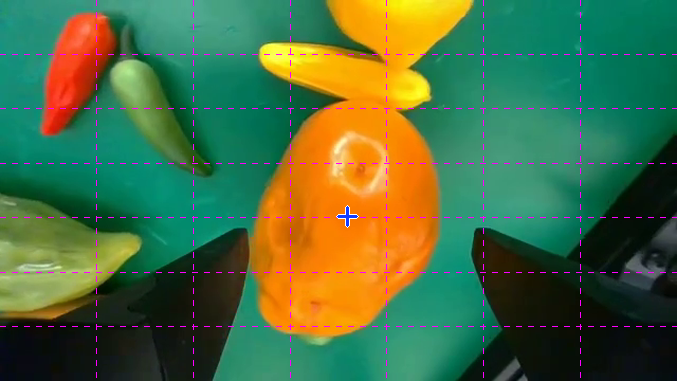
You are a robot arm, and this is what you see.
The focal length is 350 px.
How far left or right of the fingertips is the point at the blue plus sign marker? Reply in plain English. Close to 0.3 in to the left.
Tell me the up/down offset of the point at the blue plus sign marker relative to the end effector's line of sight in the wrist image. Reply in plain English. Should be 0.4 in up.
